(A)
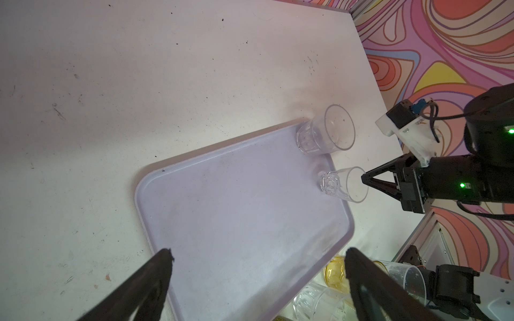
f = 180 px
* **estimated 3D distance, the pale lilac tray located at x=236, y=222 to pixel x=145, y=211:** 13.3 cm
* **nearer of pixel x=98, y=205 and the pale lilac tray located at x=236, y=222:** Pixel x=98, y=205
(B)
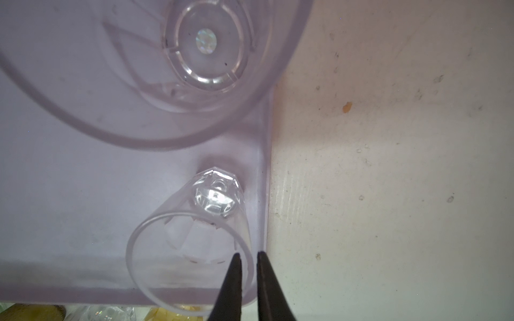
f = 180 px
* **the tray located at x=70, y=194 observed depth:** 15.9 cm
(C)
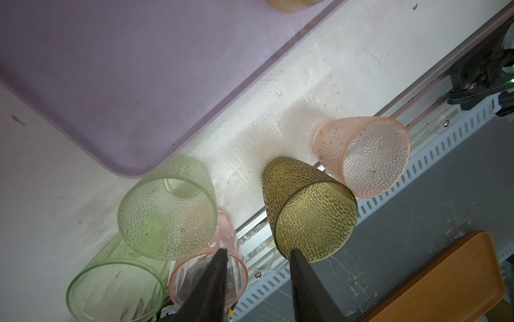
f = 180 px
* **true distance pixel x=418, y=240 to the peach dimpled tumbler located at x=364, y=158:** 24.9 cm
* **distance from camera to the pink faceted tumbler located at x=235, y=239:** 19.5 cm
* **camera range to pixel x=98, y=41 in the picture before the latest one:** 12.0 cm
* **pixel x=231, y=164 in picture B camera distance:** 14.7 cm
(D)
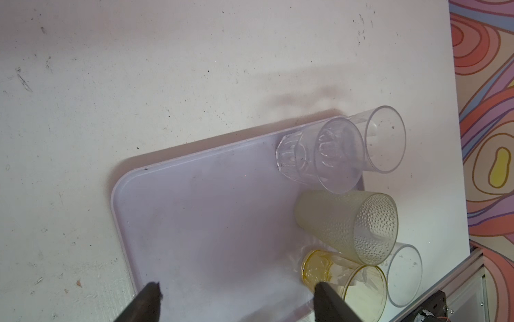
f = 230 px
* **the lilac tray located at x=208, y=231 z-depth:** 29.4 cm
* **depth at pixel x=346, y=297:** 35.2 cm
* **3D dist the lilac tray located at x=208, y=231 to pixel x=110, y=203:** 11.9 cm
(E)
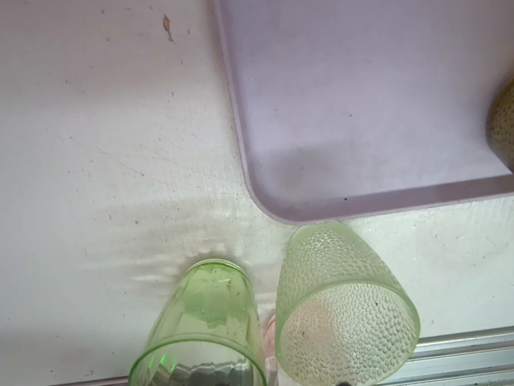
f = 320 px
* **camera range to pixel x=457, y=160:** 19.3 cm
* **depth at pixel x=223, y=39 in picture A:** 35.6 cm
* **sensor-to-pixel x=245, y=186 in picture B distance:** 15.4 cm
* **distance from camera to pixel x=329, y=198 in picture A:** 40.8 cm
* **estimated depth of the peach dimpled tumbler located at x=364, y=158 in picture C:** 21.4 cm
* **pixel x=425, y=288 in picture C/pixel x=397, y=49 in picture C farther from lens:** Pixel x=425, y=288 in picture C
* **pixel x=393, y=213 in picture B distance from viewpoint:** 16.2 cm
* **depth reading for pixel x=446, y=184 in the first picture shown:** 23.9 cm
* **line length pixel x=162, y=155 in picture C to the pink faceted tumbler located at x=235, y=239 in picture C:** 11.7 cm
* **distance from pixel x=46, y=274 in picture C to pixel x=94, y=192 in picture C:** 12.0 cm
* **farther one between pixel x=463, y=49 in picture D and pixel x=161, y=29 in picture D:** Pixel x=463, y=49 in picture D
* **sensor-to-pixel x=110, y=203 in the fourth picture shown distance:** 23.4 cm
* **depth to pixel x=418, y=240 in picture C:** 33.3 cm
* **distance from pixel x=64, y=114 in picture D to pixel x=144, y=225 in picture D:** 13.6 cm
